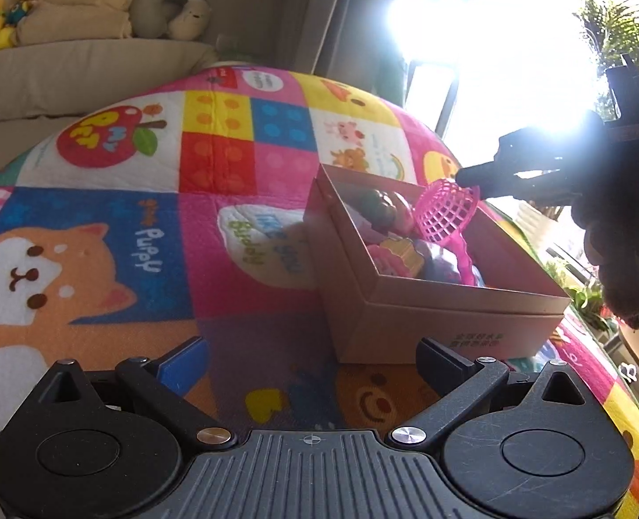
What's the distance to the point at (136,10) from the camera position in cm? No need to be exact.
77

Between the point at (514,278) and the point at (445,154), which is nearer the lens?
point at (514,278)

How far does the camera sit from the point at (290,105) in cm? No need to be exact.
49

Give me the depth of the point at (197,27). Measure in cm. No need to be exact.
93

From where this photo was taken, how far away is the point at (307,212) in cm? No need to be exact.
34

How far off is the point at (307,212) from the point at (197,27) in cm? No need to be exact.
108

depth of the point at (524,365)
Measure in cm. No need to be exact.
24

